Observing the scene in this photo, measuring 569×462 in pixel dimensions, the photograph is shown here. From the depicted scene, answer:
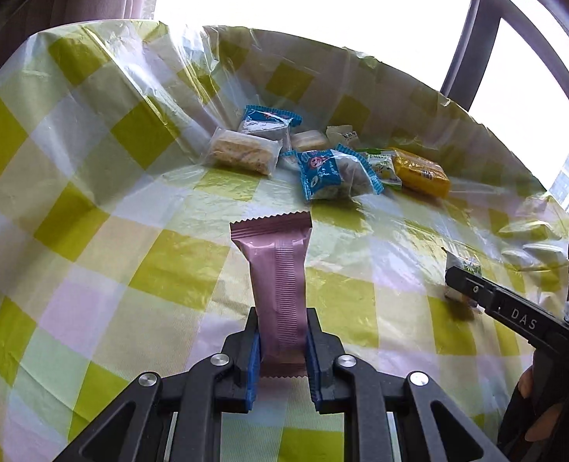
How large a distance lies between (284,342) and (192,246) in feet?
0.337

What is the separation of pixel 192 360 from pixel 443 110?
47.1 cm

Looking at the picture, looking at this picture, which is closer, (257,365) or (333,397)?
(333,397)

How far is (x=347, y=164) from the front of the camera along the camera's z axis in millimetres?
226

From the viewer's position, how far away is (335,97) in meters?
0.318

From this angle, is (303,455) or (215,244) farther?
(215,244)

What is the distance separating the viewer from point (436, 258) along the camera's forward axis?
21.9 cm

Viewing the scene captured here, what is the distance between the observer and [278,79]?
0.304 metres

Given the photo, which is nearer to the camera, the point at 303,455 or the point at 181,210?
the point at 303,455

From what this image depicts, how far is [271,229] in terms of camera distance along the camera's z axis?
107 mm

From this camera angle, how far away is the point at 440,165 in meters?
0.345

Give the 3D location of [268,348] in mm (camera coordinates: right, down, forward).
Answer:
(-6, 48, 91)

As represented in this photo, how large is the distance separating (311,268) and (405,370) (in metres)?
0.100

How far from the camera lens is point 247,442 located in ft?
0.265

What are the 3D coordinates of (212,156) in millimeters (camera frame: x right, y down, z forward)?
(-77, -80, 241)

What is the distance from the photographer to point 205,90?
24.6cm

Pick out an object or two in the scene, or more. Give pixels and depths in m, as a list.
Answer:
- pink snack bar [279, 291]: 0.094 m
- checked tablecloth [90, 217]: 0.152 m
- blue-wrapped snack [332, 173]: 0.224 m
- glossy tablecloth [401, 233]: 0.233 m

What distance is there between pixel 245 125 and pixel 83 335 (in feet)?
0.873
